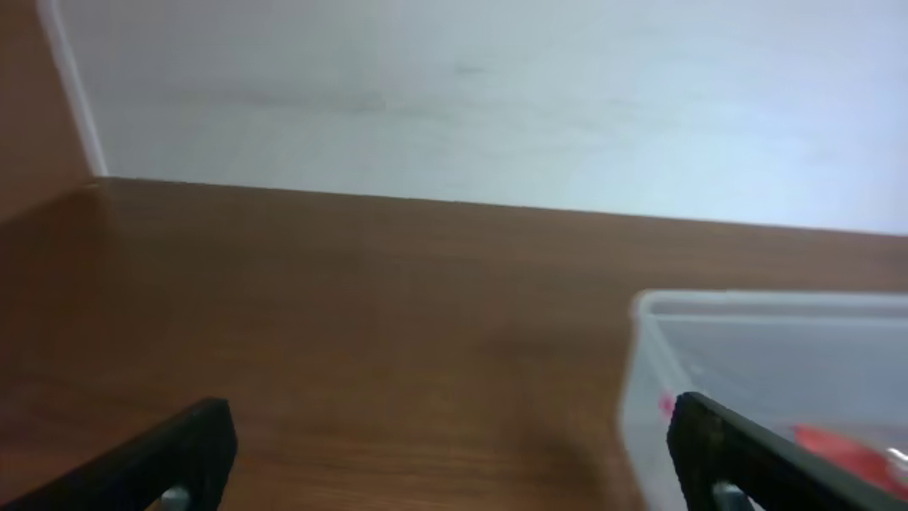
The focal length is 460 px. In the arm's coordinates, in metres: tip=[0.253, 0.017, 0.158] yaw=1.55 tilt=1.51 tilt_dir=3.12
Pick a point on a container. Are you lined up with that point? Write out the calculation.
Container: at (796, 355)
Going straight down, the gripper lands: below the image
Error right in the image ≈ 0.228 m
Error up in the image ≈ 0.159 m
Image right, in the arm's axes = (cos(yaw), sin(yaw)) = (cos(1.55), sin(1.55)) = (0.021, 1.000)
Image up, in the arm's axes = (-sin(yaw), cos(yaw)) = (-1.000, 0.021)
Move = error right * image right + error up * image up = 0.228 * (0.021, 1.000) + 0.159 * (-1.000, 0.021) = (-0.154, 0.231) m
Goal = tip + move = (0.253, 0.017) + (-0.154, 0.231) = (0.099, 0.248) m
Distance to move = sqrt((-0.154)^2 + 0.231^2) = 0.278 m
Lined up (within 0.02 m)? 0.278 >= 0.02, so no
